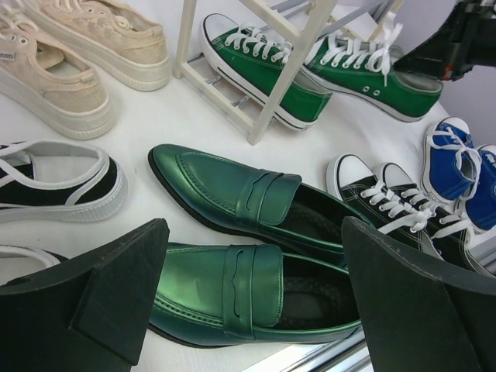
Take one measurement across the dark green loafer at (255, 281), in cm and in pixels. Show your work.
True size ≈ 9.3 cm
Endpoints: (254, 342), (256, 246)
Size in pixels = sqrt((256 - 254)^2 + (342 - 246)^2) = 96 px
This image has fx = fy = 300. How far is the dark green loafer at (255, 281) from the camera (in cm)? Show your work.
Depth = focal length * true size / size in pixels = 300 * 9.3 / 96 = 29.1 cm
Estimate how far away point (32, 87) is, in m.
0.356
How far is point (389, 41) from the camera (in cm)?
43.8
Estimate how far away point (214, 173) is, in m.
0.373
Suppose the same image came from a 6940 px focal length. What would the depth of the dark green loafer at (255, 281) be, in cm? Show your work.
Depth = focal length * true size / size in pixels = 6940 * 9.3 / 96 = 672.3 cm
